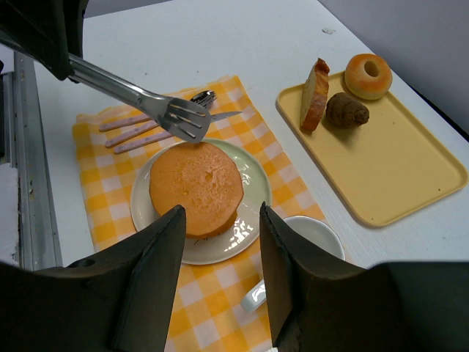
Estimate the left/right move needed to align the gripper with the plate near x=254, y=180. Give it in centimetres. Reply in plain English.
With respect to the gripper tips, the lateral displacement of the plate near x=254, y=180 is 3.6 centimetres to the right.
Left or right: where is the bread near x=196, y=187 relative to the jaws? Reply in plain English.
Aligning the TCP with the bread near x=196, y=187 requires a shift to the left.
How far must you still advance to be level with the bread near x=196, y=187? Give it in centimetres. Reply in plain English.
The forward distance from the fingertips along the gripper's pointing direction to the bread near x=196, y=187 is 12.6 centimetres.
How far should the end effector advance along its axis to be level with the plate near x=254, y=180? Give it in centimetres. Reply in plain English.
To be level with the plate near x=254, y=180, the gripper must still advance 20.5 centimetres.
